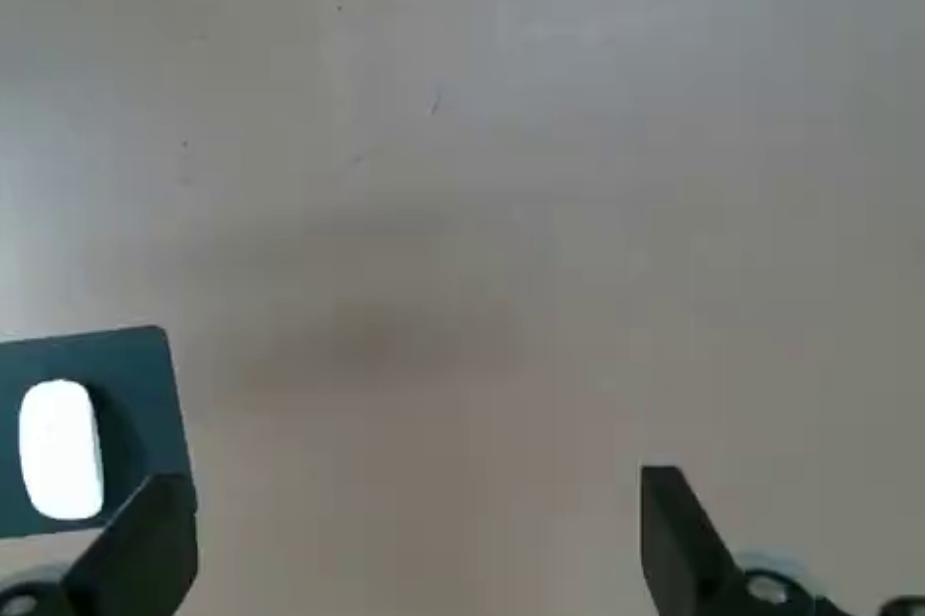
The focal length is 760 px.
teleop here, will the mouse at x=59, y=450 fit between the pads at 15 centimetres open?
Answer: Yes
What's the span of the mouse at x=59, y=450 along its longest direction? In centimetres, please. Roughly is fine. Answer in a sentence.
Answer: The span of the mouse at x=59, y=450 along its longest direction is 11 centimetres.
